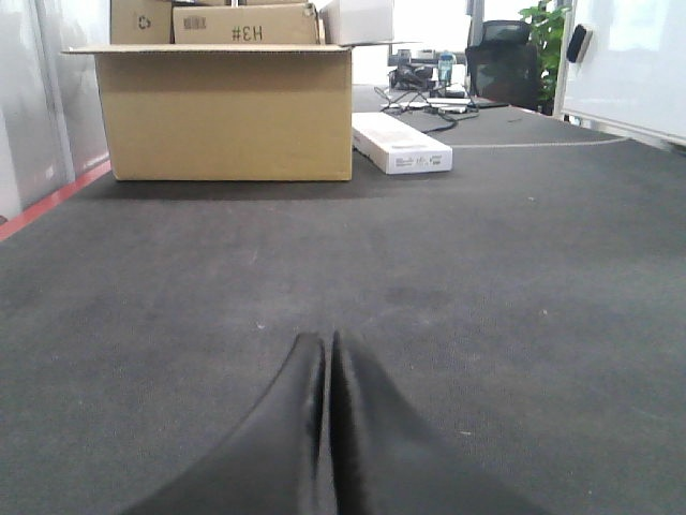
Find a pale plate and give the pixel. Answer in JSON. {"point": null}
